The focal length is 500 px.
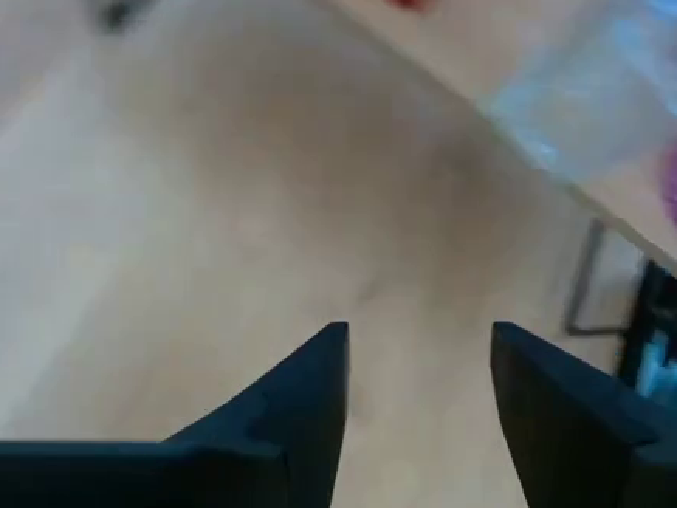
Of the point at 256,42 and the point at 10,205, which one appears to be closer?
the point at 10,205

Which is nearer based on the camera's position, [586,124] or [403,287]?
[586,124]

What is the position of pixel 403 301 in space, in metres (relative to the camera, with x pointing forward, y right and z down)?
(0.359, 0.047, 0.034)

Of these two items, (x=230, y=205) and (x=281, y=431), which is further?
(x=230, y=205)

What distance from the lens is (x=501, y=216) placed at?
1.326ft

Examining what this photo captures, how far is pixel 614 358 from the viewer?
0.417 m

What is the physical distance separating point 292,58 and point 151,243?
6.59 inches

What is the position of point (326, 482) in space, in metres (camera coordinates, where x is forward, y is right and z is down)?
(0.081, -0.002, 0.037)

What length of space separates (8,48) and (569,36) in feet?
1.047

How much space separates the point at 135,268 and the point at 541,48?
25.7 cm

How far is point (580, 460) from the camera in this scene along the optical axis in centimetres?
6.7

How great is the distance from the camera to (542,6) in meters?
0.259

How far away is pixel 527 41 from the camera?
0.820 ft

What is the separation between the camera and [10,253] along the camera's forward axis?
28.4 cm

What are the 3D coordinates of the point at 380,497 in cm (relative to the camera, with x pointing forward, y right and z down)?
(32.6, 2.8, 16.0)

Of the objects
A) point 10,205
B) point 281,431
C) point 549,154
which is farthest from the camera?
point 10,205

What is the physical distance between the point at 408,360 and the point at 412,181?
133 mm

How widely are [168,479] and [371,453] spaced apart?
0.318 m

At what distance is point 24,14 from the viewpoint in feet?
1.017

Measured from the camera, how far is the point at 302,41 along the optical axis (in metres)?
0.372

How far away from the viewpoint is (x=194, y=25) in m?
0.345

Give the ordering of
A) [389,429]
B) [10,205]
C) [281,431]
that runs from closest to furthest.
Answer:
[281,431], [10,205], [389,429]

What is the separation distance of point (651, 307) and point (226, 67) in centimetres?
40.4
